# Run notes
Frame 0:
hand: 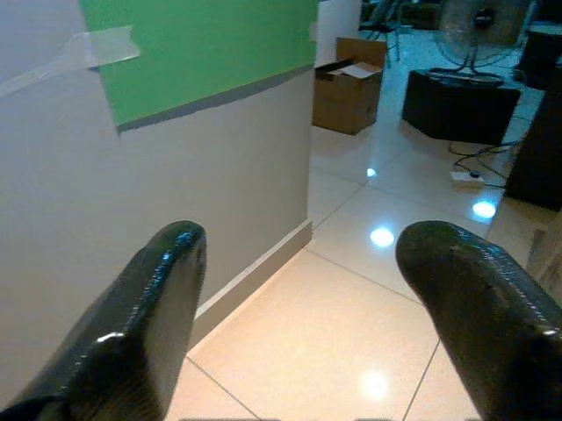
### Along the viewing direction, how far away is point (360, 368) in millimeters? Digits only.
861

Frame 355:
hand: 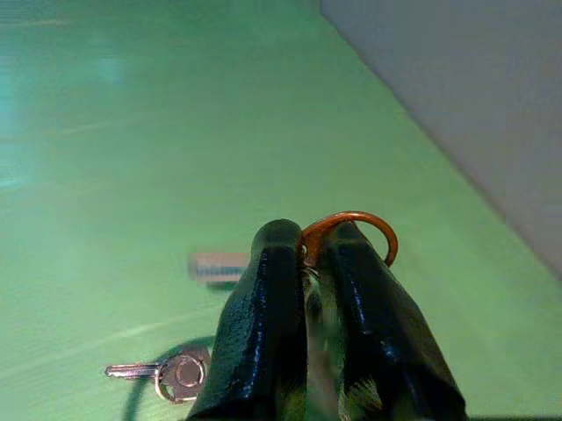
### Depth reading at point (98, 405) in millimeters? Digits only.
160

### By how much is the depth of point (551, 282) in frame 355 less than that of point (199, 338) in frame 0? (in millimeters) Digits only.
705

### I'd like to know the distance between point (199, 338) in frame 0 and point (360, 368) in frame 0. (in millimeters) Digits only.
416

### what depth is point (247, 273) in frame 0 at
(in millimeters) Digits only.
1017

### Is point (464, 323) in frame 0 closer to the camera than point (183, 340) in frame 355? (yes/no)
Yes

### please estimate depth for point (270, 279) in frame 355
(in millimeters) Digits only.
70

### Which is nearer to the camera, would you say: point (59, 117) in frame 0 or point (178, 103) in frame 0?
point (59, 117) in frame 0

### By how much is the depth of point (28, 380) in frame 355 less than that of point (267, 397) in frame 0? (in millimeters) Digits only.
647

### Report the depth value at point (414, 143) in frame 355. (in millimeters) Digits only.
295

